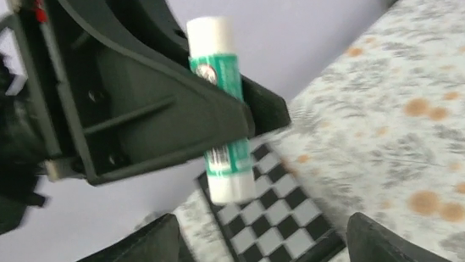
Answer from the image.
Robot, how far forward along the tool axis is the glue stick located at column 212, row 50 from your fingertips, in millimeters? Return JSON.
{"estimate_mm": 45}
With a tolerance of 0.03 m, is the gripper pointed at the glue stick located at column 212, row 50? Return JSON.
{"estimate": false}
